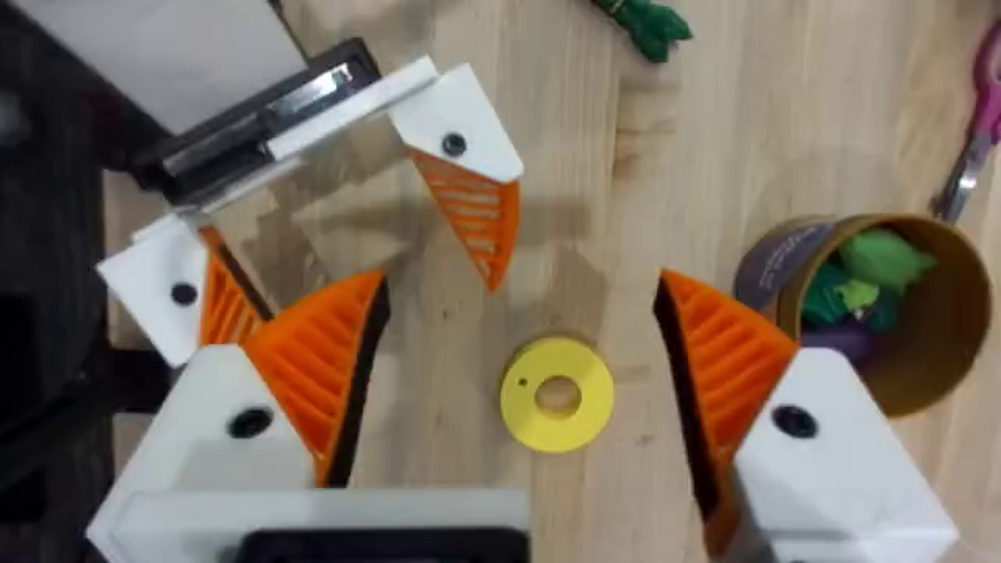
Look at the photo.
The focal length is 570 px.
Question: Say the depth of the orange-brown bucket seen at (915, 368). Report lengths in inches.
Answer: About 16 in.

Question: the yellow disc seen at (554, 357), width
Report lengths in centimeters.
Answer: About 9 cm.

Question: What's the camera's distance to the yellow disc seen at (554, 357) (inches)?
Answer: About 17 in.

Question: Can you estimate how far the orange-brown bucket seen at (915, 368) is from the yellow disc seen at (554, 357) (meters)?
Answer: About 0.26 m.

